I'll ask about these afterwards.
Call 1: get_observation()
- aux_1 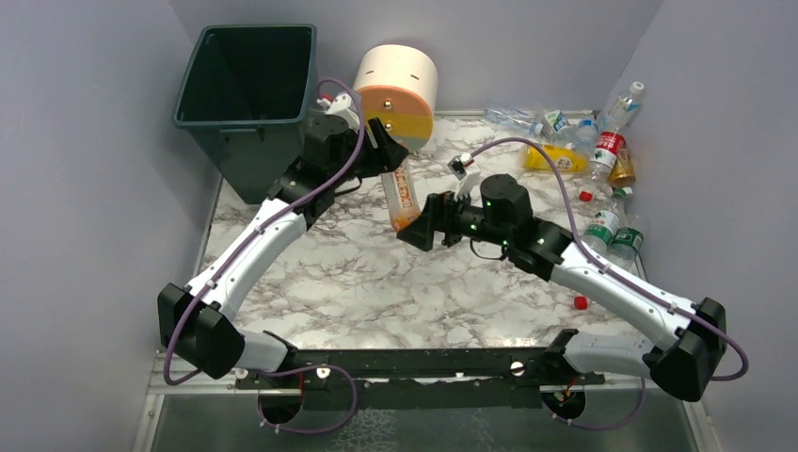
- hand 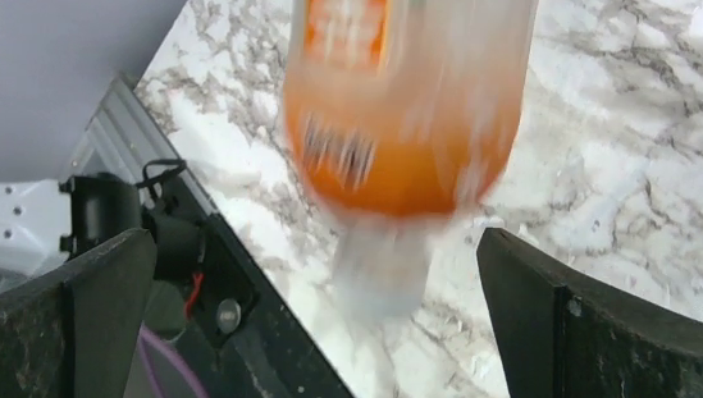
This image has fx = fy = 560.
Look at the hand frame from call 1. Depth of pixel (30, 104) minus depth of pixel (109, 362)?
~21.1 inches
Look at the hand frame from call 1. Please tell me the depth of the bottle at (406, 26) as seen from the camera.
~4.8 inches
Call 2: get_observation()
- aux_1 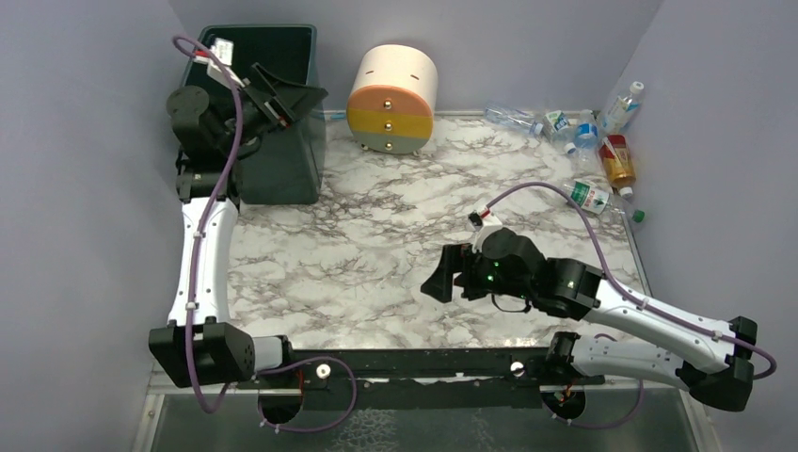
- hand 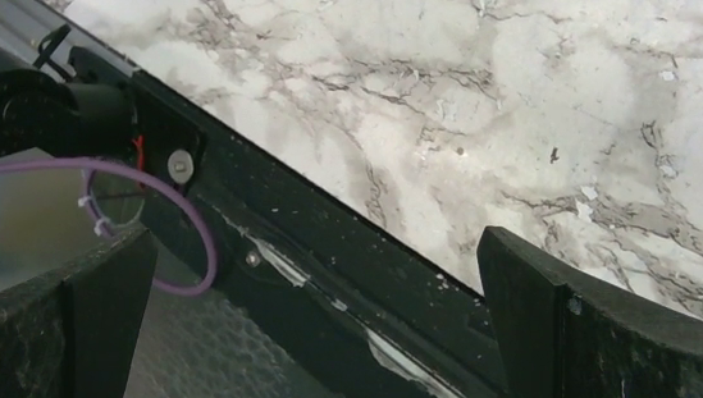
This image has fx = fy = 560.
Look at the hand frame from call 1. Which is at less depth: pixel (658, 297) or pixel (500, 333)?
pixel (500, 333)
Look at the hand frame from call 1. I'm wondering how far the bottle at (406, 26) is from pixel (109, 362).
~3.8 inches
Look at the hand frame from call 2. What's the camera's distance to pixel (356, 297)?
~15.0 inches
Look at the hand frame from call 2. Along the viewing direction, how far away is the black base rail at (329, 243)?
~15.3 inches
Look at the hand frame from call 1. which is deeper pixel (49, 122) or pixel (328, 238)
pixel (49, 122)
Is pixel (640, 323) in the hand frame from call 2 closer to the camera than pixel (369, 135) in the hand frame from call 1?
yes
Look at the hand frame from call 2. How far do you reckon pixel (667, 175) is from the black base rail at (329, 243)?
~8.3 inches
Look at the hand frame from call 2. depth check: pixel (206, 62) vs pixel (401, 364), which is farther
pixel (206, 62)
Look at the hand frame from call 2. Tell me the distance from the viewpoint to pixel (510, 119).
~12.2 inches
